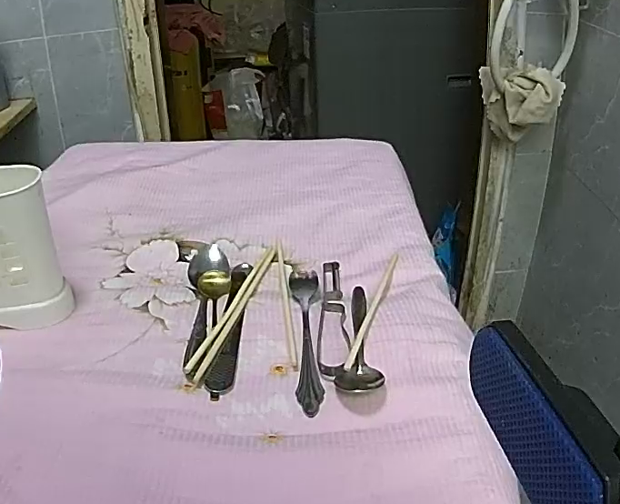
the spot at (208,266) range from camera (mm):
500
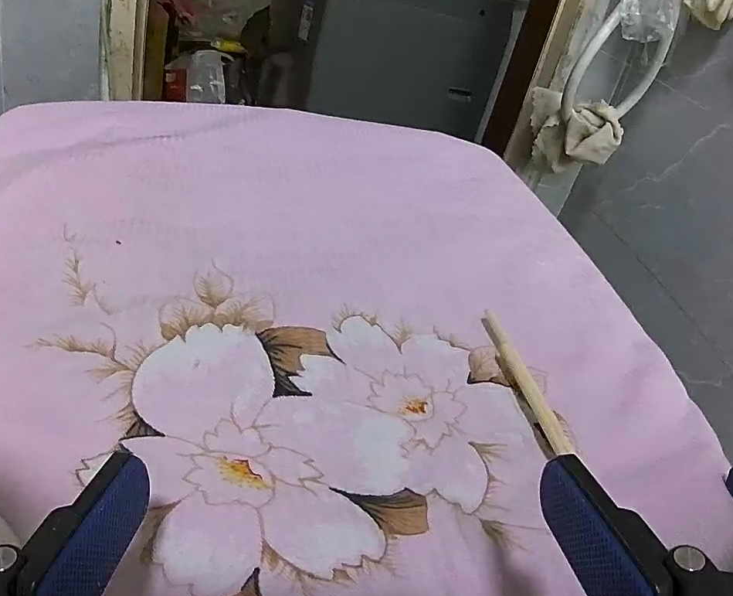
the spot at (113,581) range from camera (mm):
101
